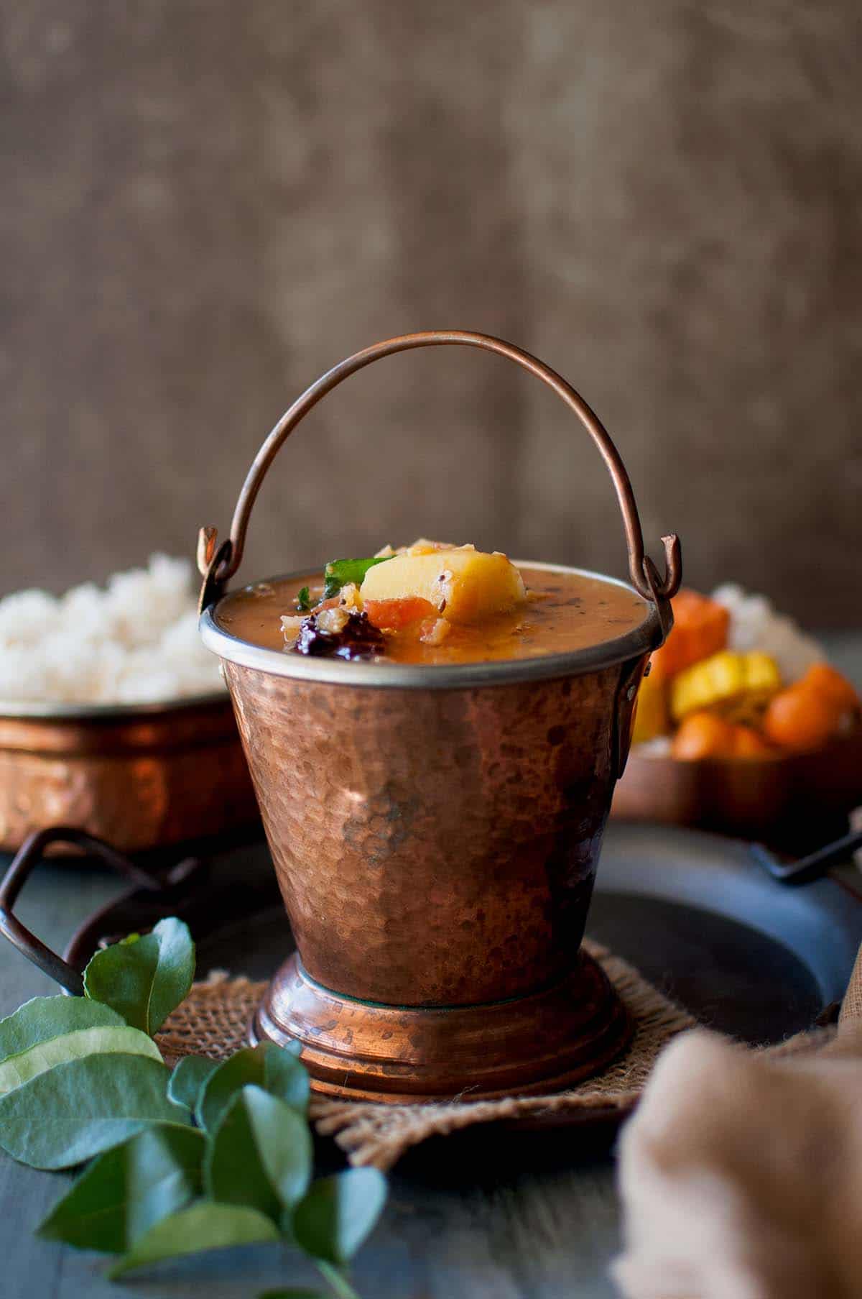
[INFO] the copper bucket camera distance: 399 millimetres
[INFO] width across the curved metal handle at 435,338: 83 millimetres
[INFO] the copper bucket estimated length: 164 millimetres
